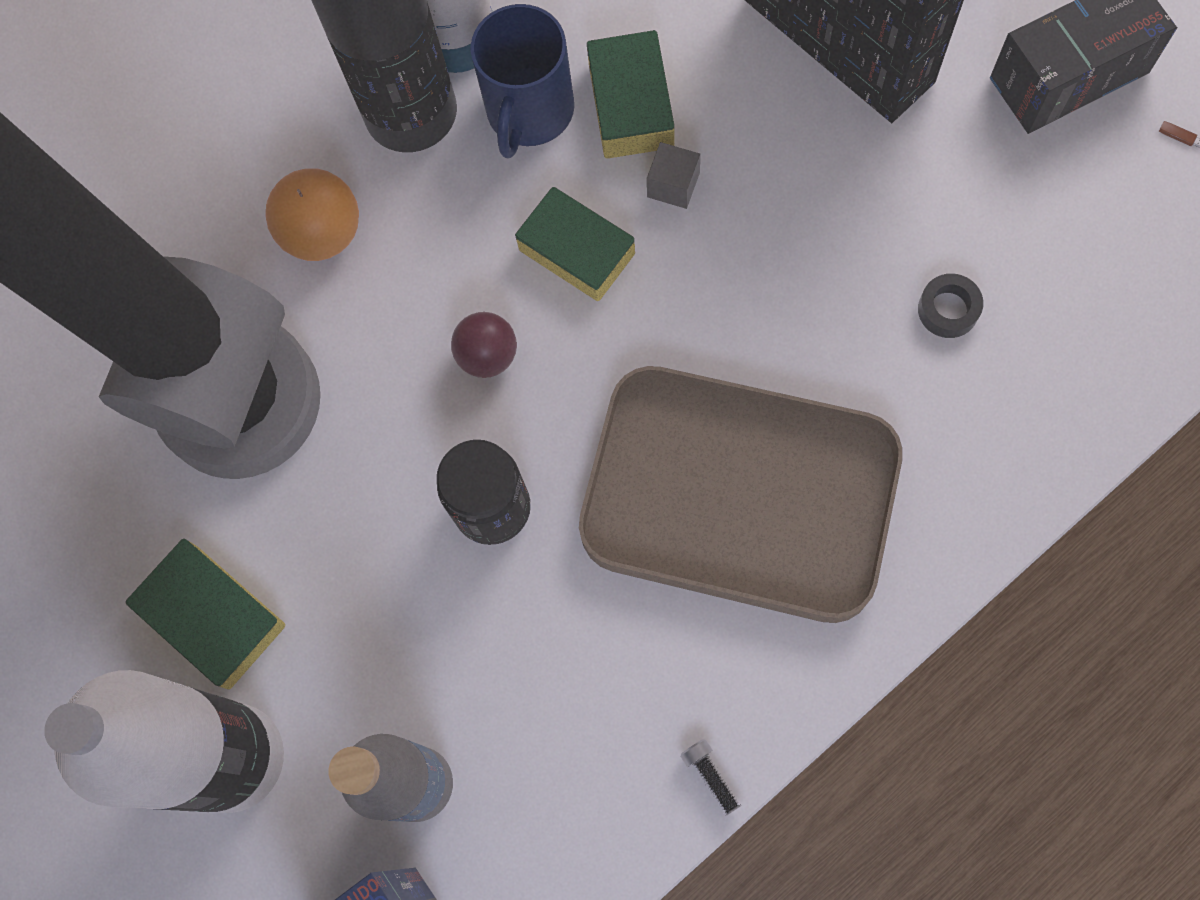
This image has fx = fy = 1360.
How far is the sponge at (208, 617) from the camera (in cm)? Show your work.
Actual size ≈ 11.5 cm
Edges: (154, 569), (256, 659)
Size in pixels = √((256 − 154)² + (659 − 569)²) = 136 px
Depth = focal length × actual size ÷ size in pixels = 1360 × 11.5 ÷ 136 = 115.0 cm
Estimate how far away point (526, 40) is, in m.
1.230
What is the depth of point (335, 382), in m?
1.202
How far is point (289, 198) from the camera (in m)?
1.172
